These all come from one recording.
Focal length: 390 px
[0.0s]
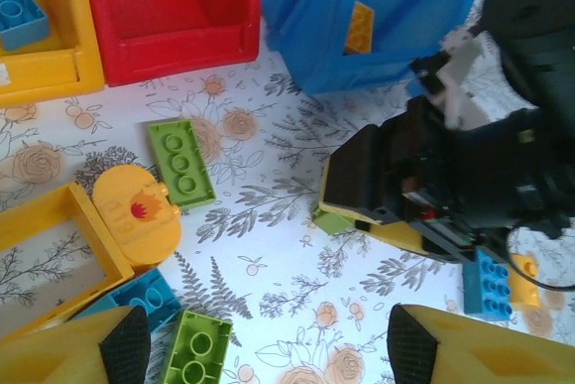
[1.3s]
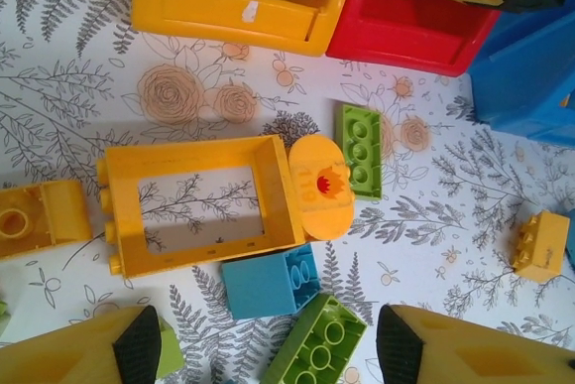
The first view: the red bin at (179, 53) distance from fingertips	22.3 cm
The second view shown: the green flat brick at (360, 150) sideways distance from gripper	6.7 cm to the right
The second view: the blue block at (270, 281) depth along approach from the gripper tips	9.2 cm
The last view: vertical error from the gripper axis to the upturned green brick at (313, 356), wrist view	11.5 cm down
